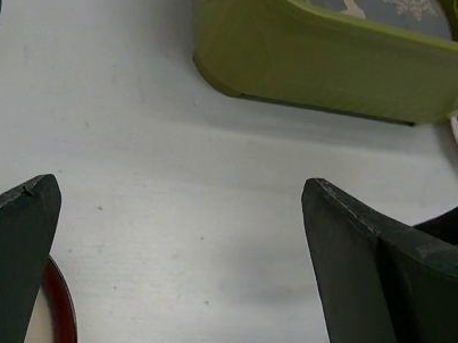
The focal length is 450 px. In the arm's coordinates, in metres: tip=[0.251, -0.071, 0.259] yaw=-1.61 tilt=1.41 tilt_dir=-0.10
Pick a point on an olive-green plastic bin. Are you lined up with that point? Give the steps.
Olive-green plastic bin: pixel (269, 47)
Where the gripper would land, going straight down: (82, 301)
Offset right in the image: about 0.118 m
Offset up in the image: about 0.198 m
Image right, in the arm's axes = (cos(yaw), sin(yaw)) = (cos(-1.61), sin(-1.61)) = (-0.039, -0.999)
Image up, in the arm's axes = (-sin(yaw), cos(yaw)) = (0.999, -0.039)
Move = offset right * image right + offset up * image up = 0.118 * (-0.039, -0.999) + 0.198 * (0.999, -0.039) = (0.193, -0.126) m
New position = tip + move = (0.251, -0.071) + (0.193, -0.126) = (0.444, -0.197) m
Length of the move = sqrt(0.193^2 + (-0.126)^2) = 0.230 m
Lined up (within 0.02 m)? 0.230 >= 0.02, so no
